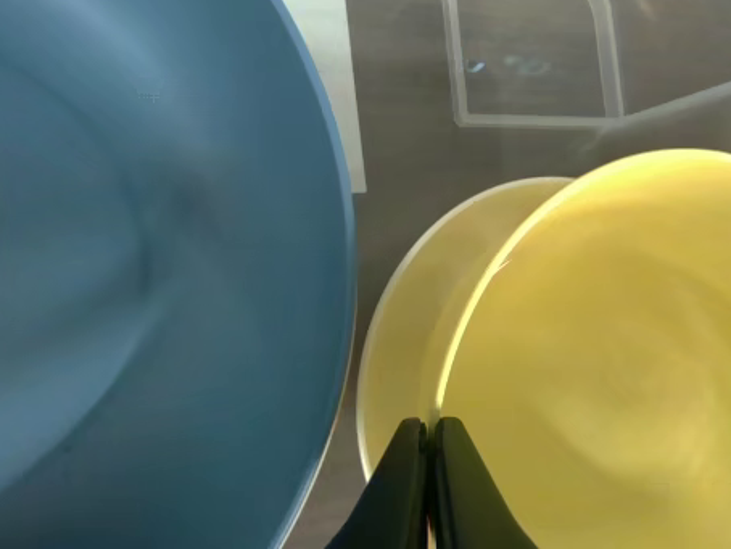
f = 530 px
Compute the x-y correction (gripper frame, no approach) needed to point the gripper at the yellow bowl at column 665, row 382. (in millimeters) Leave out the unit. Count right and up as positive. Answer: 67, -26
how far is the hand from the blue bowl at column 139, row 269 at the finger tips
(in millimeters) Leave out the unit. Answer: 90
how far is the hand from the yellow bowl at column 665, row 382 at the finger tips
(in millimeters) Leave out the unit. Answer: 87
